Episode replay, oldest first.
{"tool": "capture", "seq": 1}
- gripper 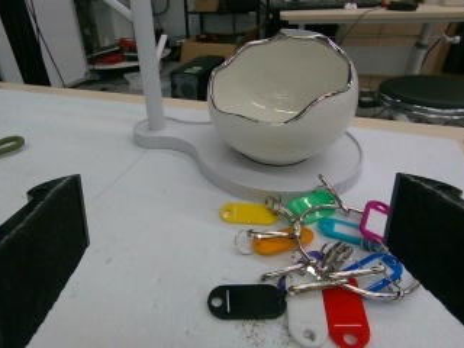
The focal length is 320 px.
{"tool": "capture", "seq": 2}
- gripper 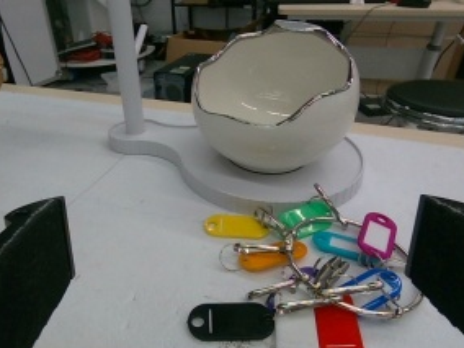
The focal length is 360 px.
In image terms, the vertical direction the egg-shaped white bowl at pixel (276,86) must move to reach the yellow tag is down.
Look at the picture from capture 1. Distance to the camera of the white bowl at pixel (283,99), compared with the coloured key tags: farther.
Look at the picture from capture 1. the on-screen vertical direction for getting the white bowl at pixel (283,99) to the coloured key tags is down
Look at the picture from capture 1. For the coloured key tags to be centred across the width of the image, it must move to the left.
